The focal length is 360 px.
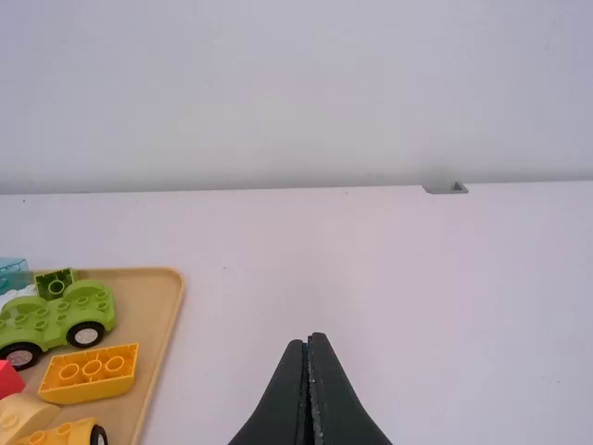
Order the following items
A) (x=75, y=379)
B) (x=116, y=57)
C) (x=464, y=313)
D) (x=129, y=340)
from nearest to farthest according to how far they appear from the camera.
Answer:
(x=75, y=379)
(x=129, y=340)
(x=464, y=313)
(x=116, y=57)

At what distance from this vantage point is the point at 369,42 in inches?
18.97

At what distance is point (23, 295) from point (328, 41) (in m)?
0.456

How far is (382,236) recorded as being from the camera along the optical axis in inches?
18.02

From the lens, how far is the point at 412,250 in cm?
43.4

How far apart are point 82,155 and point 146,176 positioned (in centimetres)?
9.5

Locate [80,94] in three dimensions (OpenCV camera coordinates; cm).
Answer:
(-31.0, -18.2, 49.5)

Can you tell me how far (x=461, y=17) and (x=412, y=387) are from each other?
46.1cm

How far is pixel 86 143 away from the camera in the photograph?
1.748ft

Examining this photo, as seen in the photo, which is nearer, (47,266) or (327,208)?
(47,266)

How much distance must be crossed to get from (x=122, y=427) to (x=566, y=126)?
69.4 centimetres

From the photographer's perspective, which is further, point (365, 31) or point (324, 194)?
point (324, 194)

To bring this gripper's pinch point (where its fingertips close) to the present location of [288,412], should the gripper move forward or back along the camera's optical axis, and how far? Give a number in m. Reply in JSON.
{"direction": "back", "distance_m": 0.036}

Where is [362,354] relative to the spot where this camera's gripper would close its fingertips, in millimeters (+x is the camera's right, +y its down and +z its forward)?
(50, 77, 217)

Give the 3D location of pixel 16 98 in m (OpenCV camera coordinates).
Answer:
(-0.396, -0.175, 0.493)

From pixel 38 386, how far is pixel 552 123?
28.33 inches

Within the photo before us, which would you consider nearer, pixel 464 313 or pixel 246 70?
pixel 464 313

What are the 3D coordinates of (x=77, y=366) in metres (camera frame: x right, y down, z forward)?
(-0.175, 0.108, 0.275)

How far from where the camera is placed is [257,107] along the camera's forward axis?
52.0 cm

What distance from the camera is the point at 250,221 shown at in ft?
1.594

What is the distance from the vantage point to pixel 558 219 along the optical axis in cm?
49.4

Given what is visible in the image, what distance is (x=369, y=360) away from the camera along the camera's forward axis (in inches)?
12.11

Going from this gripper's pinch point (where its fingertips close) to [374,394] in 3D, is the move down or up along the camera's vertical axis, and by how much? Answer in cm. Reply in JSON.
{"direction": "down", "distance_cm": 9.7}

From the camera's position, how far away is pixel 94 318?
310mm

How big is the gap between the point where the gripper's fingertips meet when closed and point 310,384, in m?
0.024

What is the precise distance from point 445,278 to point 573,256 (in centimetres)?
17.2

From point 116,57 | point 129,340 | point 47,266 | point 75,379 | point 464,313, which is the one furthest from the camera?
point 116,57
